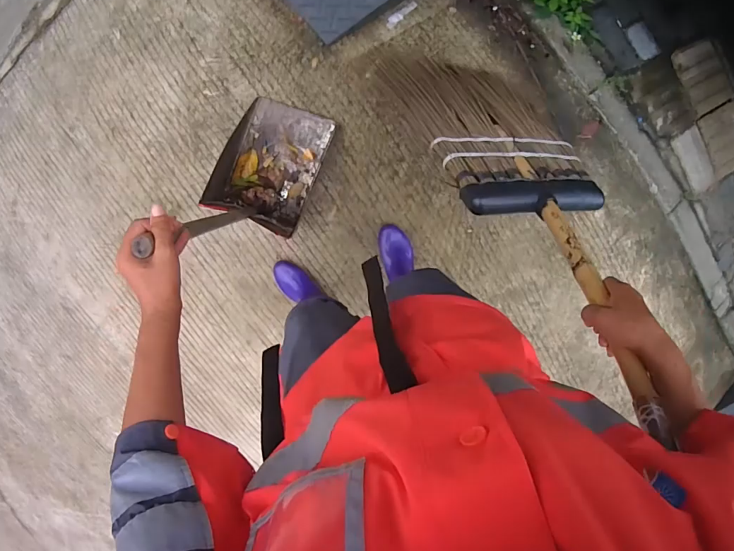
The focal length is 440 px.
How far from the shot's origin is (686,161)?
46.41 inches

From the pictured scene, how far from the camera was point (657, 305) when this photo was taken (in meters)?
1.368

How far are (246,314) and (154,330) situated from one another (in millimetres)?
906

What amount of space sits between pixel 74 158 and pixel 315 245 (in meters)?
0.847

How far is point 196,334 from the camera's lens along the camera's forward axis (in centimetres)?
130.9

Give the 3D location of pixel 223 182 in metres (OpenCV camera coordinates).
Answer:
(-0.387, -0.263, 1.127)

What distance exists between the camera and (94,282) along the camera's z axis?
1.217 m

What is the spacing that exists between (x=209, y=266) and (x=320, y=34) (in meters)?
0.749

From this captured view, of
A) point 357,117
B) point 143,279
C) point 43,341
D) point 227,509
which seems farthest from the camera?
point 43,341

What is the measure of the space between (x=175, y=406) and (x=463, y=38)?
1161 mm

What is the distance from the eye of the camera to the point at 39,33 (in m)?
0.983

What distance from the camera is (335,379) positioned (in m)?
0.496

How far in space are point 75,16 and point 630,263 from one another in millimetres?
2029

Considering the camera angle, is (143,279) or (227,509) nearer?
(227,509)

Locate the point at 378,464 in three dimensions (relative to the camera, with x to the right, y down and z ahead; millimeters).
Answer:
(7, 109, 235)

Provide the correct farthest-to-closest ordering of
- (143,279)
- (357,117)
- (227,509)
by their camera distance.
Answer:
(357,117), (143,279), (227,509)

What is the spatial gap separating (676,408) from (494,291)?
98.8 cm

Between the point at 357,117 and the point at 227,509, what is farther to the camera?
the point at 357,117

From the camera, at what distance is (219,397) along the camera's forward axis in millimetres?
1356

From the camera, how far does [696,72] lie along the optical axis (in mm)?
1082

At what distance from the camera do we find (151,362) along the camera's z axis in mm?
373

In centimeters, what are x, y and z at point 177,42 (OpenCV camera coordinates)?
(-53.3, -69.6, 104.5)
